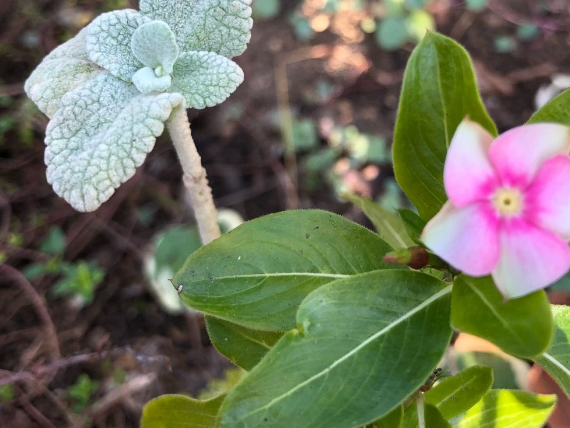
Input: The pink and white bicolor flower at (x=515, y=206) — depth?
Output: 7.5in
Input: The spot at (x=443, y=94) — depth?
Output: 8.4in
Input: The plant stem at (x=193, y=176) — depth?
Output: 9.1in
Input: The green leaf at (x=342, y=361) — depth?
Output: 7.9in
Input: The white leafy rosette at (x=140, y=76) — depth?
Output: 8.0in
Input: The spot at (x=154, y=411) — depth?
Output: 9.7in
